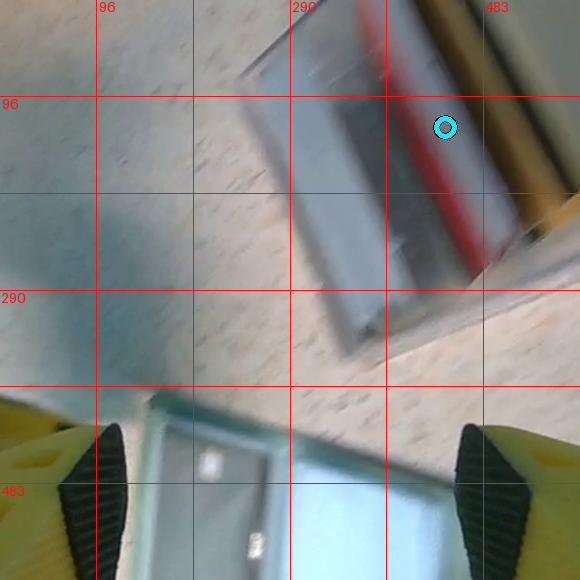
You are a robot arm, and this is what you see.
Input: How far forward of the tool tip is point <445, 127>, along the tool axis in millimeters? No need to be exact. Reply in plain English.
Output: 86mm or so.
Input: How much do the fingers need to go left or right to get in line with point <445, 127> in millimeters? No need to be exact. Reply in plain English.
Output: 39mm right to line up with point <445, 127>.
